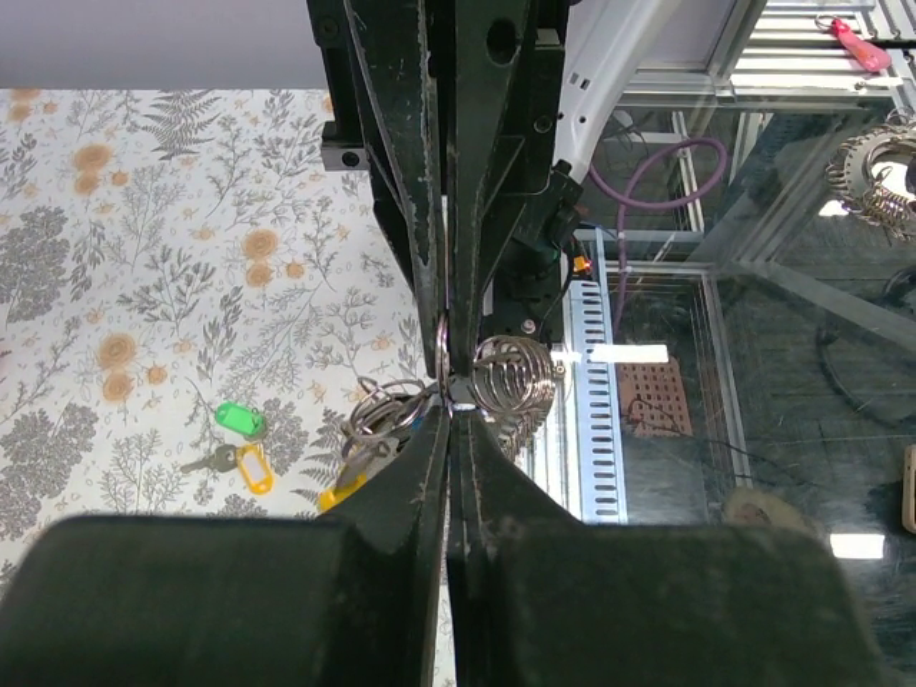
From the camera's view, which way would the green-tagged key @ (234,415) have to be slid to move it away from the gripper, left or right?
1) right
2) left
2) left
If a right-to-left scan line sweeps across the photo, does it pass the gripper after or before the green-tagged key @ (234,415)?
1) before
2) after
1) before
